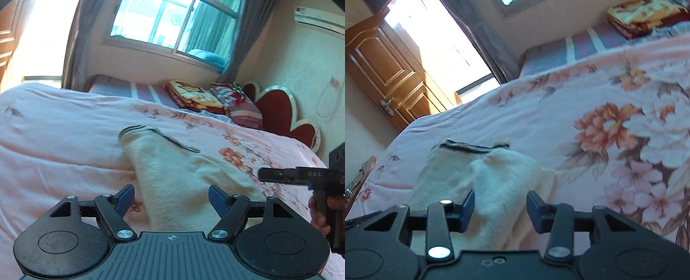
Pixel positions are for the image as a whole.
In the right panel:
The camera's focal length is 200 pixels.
Q: Compare the depth of the garment at pixel column 501, row 177 and the striped hem at pixel column 465, row 148; which is closer to the camera?
A: The garment is in front.
Q: Please verify whether the lens is less than 3.7 in from the point at column 641, row 150.
A: No.
Q: depth of the bedspread at pixel column 629, row 139
[inches]
A: 8.3 in or so.
Q: Now determine: the point at column 421, row 43 or the wooden door at pixel column 388, row 71, which is farther from the camera?
A: The point at column 421, row 43 is the more distant one.
Q: what is distance of the point at column 557, row 40 to the camera
[inches]
A: Close to 62.7 in.
Q: Is it the case that the point at column 384, row 184 is closer to the camera than the point at column 551, row 221?
A: No.
Q: Let me know the depth of the point at column 505, row 194. [inches]
A: 7.6 in or so.
